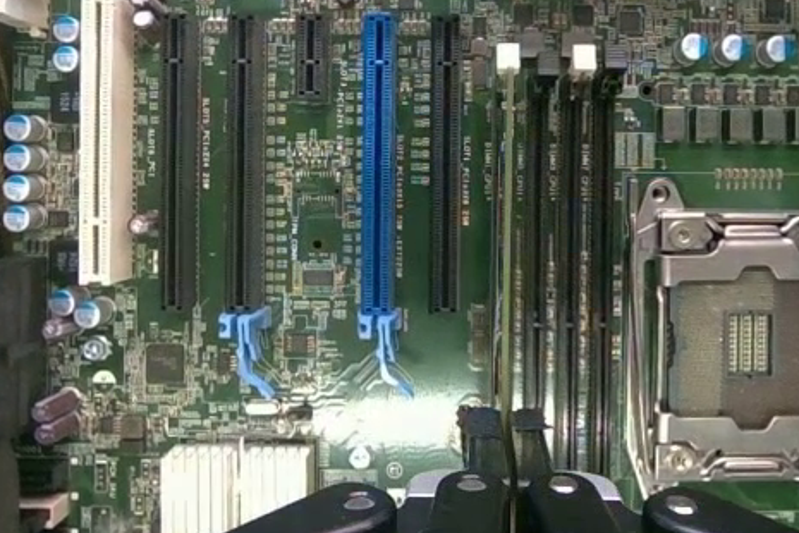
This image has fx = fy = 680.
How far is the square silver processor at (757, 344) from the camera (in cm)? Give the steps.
Real size: about 8.3 cm
Opposite edges: (755, 479), (760, 212)
Apparent size = sqrt((760 - 755)^2 + (479 - 212)^2) = 267 px
Distance from the camera = focal length * real size / apparent size = 680 * 8.3 / 267 = 21.1 cm
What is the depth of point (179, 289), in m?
0.201
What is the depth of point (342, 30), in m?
0.211
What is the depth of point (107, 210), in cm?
19.7
